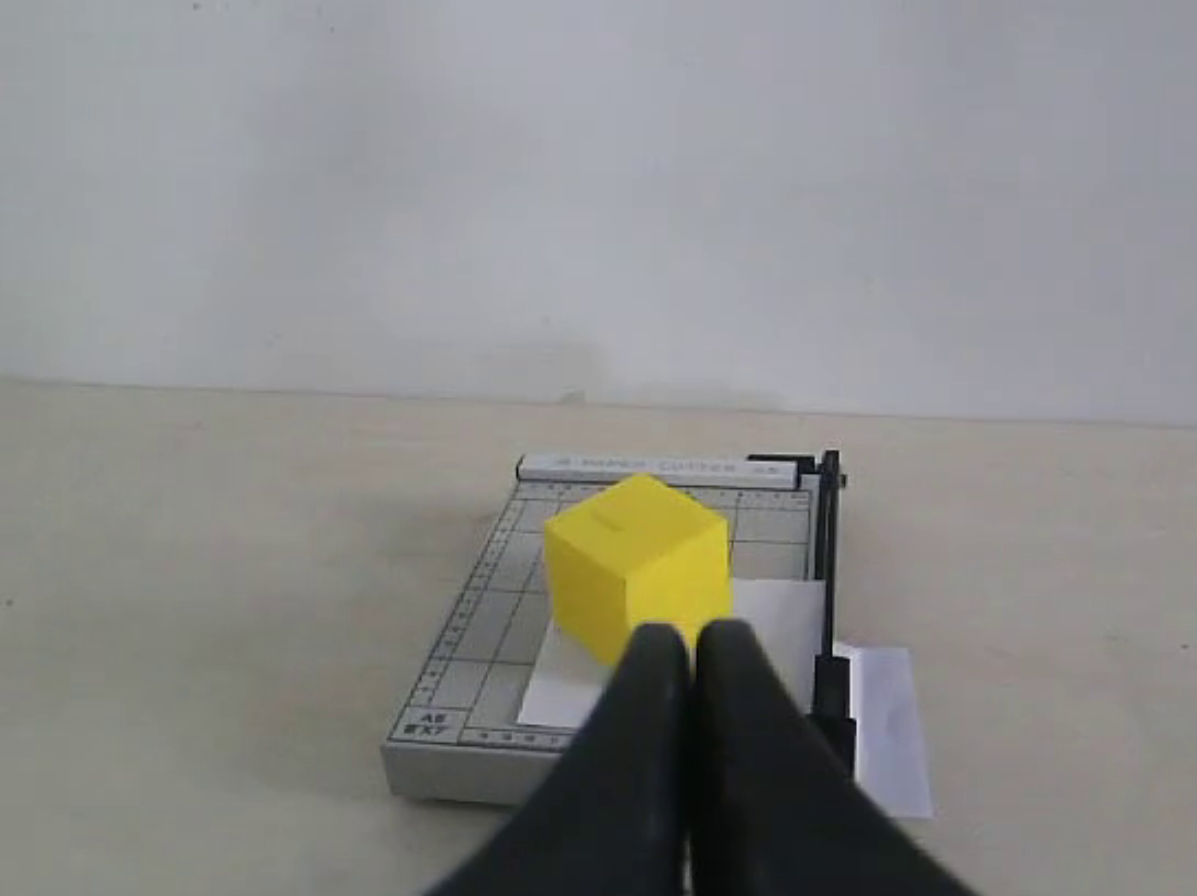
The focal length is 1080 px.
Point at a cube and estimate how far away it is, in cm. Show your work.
Location: (638, 554)
Endpoints: (551, 586), (728, 546)
Size in pixels = √((728 − 551)² + (586 − 546)²) = 181 px
Real size ≈ 8.4 cm
Depth = focal length × real size ÷ size in pixels = 1080 × 8.4 ÷ 181 = 50.1 cm
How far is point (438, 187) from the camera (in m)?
0.727
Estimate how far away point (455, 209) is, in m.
0.732
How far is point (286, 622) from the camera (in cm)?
58.6
